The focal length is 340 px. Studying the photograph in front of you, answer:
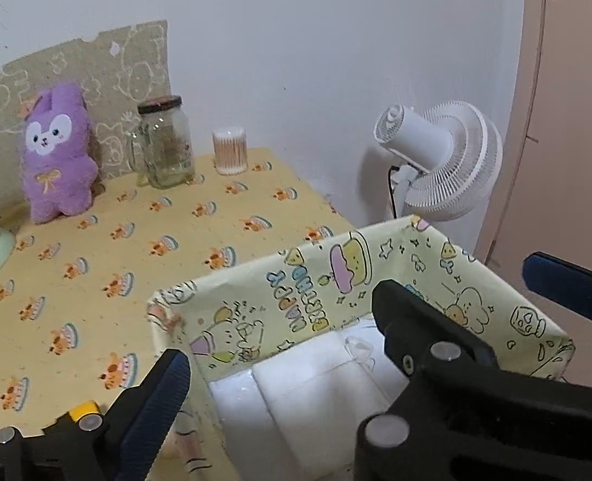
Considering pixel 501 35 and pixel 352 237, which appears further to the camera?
pixel 501 35

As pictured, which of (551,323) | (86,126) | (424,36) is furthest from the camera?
(424,36)

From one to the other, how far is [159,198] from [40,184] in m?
0.205

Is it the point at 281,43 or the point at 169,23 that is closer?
the point at 169,23

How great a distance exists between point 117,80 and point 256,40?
26.7 centimetres

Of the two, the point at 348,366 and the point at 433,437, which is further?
the point at 348,366

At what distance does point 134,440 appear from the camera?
68 millimetres

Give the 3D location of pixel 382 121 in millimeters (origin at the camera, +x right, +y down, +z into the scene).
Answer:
(179, -252, 664)

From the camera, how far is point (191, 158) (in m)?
0.524

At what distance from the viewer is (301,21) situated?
22.58 inches

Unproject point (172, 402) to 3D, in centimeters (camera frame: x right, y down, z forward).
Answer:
(-3.9, 5.0, 9.2)

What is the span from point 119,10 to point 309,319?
583 millimetres

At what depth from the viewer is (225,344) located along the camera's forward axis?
8.01 inches

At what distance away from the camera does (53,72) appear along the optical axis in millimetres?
418

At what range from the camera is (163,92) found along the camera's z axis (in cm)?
54.2

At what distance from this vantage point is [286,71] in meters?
0.622

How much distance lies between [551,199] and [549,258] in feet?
3.446

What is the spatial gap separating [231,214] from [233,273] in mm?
261

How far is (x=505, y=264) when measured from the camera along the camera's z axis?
3.658 ft

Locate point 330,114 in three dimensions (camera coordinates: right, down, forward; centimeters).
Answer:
(7.6, -28.1, 71.7)

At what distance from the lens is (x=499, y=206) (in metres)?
1.079

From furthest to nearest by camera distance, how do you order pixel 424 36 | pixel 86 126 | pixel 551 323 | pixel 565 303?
pixel 424 36
pixel 86 126
pixel 551 323
pixel 565 303

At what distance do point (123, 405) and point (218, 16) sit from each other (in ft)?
2.077
